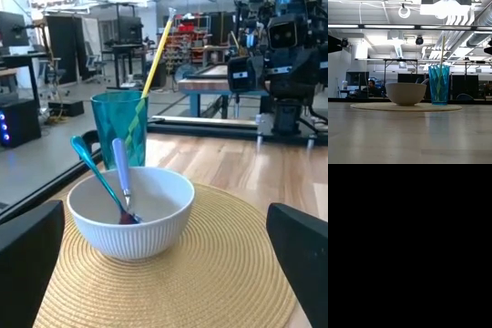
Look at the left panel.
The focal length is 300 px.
- Which is closer to the hand's fingertips, the teal tumbler at (120, 125) or the white ribbed bowl at (132, 211)?
- The white ribbed bowl
